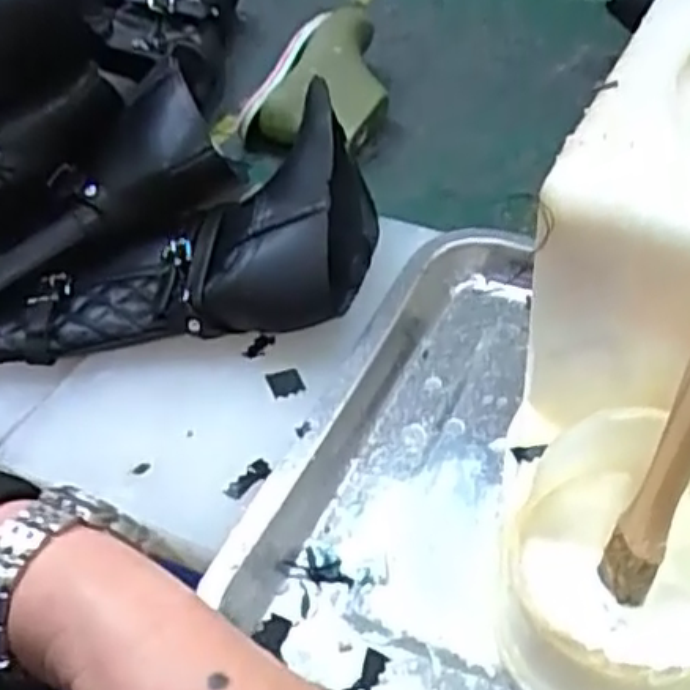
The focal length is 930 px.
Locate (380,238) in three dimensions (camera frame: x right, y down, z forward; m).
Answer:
(0.021, -0.062, 0.547)

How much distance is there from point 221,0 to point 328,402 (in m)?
0.51

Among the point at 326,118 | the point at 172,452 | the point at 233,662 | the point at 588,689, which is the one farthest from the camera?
the point at 326,118

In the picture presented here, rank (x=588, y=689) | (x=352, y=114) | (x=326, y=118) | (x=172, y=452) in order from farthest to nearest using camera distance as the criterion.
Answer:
(x=352, y=114), (x=326, y=118), (x=172, y=452), (x=588, y=689)

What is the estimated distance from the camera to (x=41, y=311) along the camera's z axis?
0.49m

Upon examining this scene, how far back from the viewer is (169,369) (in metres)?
0.49

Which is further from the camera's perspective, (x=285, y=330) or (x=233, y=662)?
(x=285, y=330)

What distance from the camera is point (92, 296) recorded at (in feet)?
1.64

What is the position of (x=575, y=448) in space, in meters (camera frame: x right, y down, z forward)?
(0.084, 0.038, 0.332)

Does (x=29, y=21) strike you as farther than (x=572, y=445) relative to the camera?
Yes

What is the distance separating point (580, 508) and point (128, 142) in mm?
315

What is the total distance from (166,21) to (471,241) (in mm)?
383

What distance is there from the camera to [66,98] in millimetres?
504

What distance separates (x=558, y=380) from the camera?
36.2 cm

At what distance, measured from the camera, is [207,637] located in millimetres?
234

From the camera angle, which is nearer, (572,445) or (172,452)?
(572,445)

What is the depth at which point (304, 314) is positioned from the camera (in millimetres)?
477

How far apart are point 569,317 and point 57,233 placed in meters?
0.29

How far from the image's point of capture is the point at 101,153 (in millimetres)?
513

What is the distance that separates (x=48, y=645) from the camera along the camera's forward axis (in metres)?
0.24

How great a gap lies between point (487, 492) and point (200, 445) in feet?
0.46

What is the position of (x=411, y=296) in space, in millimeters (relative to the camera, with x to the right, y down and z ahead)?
(35, -25, 484)

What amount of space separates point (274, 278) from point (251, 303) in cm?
1.7
